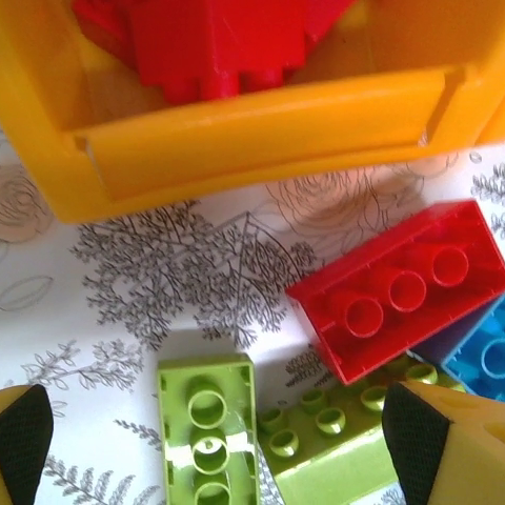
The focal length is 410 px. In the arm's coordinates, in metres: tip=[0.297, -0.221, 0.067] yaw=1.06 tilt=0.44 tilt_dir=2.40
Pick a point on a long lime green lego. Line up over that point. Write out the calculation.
Long lime green lego: at (206, 394)
Where the gripper would land: (199, 346)
Offset right in the picture ~ 0.002 m
Offset up in the picture ~ -0.013 m
Picture right, in the arm's axes = (cos(yaw), sin(yaw)) = (cos(1.06), sin(1.06)) = (0.489, 0.872)
Picture up, in the arm's axes = (-sin(yaw), cos(yaw)) = (-0.872, 0.489)
Move = offset right * picture right + offset up * picture up = 0.002 * (0.489, 0.872) + (-0.013) * (-0.872, 0.489) = (0.012, -0.005) m
Target = tip + move = (0.297, -0.221) + (0.012, -0.005) = (0.309, -0.226) m
Distance to move = sqrt(0.012**2 + (-0.005)**2) = 0.013 m
Lined up before the move (within 0.02 m)? 0.013 < 0.02, so yes
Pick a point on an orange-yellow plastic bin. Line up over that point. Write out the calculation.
Orange-yellow plastic bin: at (409, 79)
Where the gripper would land: (199, 346)
Offset right in the picture ~ 0.049 m
Offset up in the picture ~ 0.076 m
Picture right, in the arm's axes = (cos(yaw), sin(yaw)) = (cos(1.06), sin(1.06)) = (0.489, 0.872)
Picture up, in the arm's axes = (-sin(yaw), cos(yaw)) = (-0.872, 0.489)
Move = offset right * picture right + offset up * picture up = 0.049 * (0.489, 0.872) + 0.076 * (-0.872, 0.489) = (-0.042, 0.080) m
Target = tip + move = (0.297, -0.221) + (-0.042, 0.080) = (0.255, -0.141) m
Distance to move = sqrt((-0.042)**2 + 0.080**2) = 0.090 m
Lined up before the move (within 0.02 m)? 0.090 >= 0.02, so no
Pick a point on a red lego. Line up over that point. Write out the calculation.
Red lego: at (379, 300)
Where the gripper would land: (199, 346)
Offset right in the picture ~ 0.056 m
Offset up in the picture ~ 0.017 m
Picture right, in the arm's axes = (cos(yaw), sin(yaw)) = (cos(1.06), sin(1.06)) = (0.489, 0.872)
Picture up, in the arm's axes = (-sin(yaw), cos(yaw)) = (-0.872, 0.489)
Move = offset right * picture right + offset up * picture up = 0.056 * (0.489, 0.872) + 0.017 * (-0.872, 0.489) = (0.013, 0.057) m
Target = tip + move = (0.297, -0.221) + (0.013, 0.057) = (0.310, -0.164) m
Distance to move = sqrt(0.013**2 + 0.057**2) = 0.058 m
Lined up before the move (within 0.02 m)? 0.058 >= 0.02, so no
